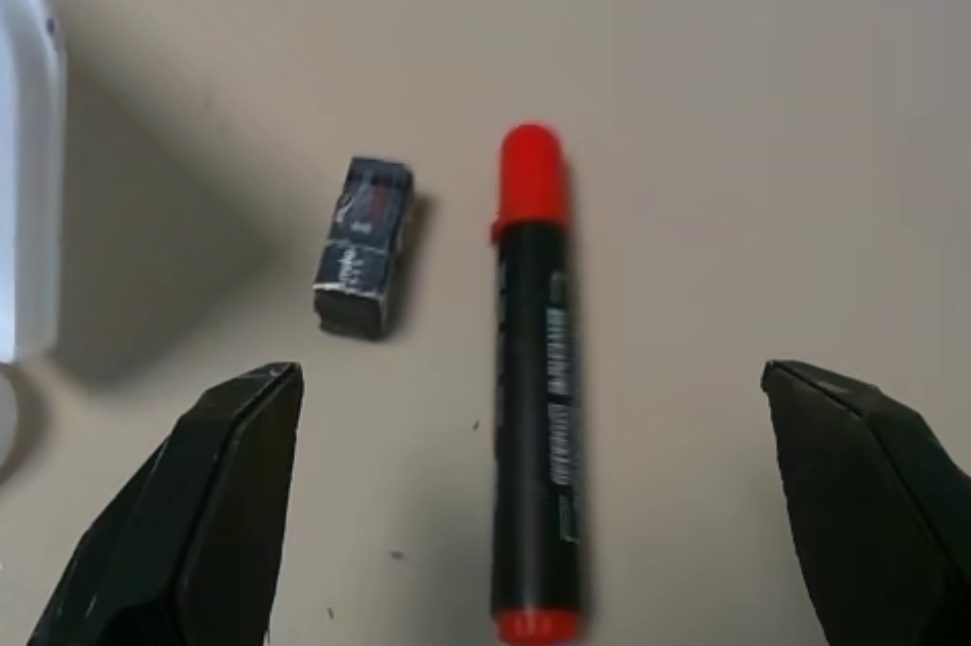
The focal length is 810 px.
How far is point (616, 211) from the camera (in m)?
0.208
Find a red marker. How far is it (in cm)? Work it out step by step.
Pixel: (538, 418)
Edges: (495, 386), (579, 386)
Span in pixels = 579 - 495 = 84 px
Actual span ≈ 1.8 cm
Depth = focal length * actual span / span in pixels = 810 * 1.8 / 84 = 17.4 cm
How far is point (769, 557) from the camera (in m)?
0.173
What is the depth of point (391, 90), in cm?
22.3
